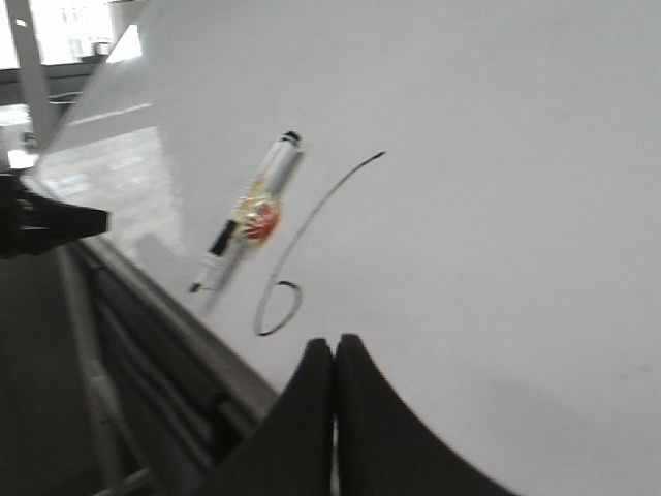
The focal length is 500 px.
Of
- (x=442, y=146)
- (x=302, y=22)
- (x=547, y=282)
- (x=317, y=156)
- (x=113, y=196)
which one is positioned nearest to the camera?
(x=547, y=282)

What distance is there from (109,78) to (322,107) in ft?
1.818

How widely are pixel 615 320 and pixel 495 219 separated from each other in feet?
0.248

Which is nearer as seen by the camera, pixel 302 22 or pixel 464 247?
pixel 464 247

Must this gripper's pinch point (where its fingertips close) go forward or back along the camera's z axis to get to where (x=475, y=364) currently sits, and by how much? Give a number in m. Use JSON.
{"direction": "forward", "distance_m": 0.128}

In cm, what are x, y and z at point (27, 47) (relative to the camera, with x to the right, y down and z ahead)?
(-50.5, -31.3, 83.8)

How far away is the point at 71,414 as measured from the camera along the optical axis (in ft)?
3.462

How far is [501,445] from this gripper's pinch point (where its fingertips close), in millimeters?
142

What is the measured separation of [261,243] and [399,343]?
6.04 inches

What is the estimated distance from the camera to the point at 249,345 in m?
0.346

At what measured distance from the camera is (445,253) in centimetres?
28.1

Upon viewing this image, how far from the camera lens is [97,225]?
460mm

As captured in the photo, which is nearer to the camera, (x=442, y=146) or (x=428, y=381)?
(x=428, y=381)

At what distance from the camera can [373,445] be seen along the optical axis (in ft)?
0.233

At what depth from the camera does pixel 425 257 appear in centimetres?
28.8

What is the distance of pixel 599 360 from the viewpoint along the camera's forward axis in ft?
0.715

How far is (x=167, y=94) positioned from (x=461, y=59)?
41.5cm

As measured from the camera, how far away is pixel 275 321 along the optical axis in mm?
342

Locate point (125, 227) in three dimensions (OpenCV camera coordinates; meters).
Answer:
(-0.226, -0.010, 0.550)

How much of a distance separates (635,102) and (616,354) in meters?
0.123

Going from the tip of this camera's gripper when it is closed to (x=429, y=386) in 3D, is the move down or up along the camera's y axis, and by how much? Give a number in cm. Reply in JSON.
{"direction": "down", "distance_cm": 4.3}

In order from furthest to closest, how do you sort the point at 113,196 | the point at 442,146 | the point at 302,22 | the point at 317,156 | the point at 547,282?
1. the point at 113,196
2. the point at 302,22
3. the point at 317,156
4. the point at 442,146
5. the point at 547,282

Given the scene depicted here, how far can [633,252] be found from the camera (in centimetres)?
22.7

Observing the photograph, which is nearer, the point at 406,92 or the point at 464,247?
the point at 464,247

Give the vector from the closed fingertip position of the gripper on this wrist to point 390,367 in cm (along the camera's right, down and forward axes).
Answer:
(3.0, 3.8, 15.5)

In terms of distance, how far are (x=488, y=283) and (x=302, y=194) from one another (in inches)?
6.67

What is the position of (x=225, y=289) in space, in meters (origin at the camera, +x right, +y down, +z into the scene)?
(-0.084, 0.041, 0.391)
